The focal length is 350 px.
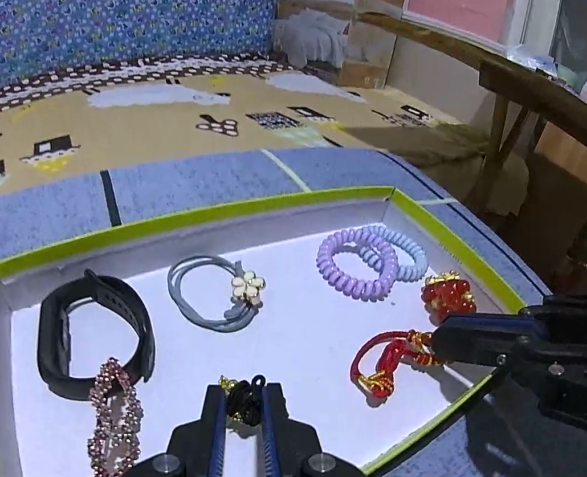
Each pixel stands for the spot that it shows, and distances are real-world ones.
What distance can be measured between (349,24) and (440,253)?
1091 millimetres

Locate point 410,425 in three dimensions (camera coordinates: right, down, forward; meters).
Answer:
(0.058, 0.084, 0.142)

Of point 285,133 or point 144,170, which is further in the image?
point 285,133

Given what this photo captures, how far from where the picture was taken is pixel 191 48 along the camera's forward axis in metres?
1.17

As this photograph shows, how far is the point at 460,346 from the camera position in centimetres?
14.6

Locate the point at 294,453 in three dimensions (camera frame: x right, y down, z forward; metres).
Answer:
(0.002, 0.054, 0.077)

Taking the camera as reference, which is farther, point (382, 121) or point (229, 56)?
point (229, 56)

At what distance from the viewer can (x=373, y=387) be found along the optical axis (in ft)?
0.48

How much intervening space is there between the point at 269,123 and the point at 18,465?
65.9cm

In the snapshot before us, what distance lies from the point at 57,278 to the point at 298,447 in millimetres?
148

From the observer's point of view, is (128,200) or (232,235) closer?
(232,235)

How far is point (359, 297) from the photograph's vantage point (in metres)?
0.20

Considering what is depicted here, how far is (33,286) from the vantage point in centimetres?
14.4

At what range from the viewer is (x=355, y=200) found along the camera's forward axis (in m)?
0.25

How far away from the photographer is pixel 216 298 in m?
0.18

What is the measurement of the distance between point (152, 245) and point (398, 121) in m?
0.87

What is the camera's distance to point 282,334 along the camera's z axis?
6.71 inches

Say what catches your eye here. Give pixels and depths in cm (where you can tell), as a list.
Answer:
- black watch band (93, 340)
- flower (219, 292): 18.3 cm
- red bead bracelet (447, 297)
- red cord bracelet (378, 363)
- pink beaded bracelet (113, 425)
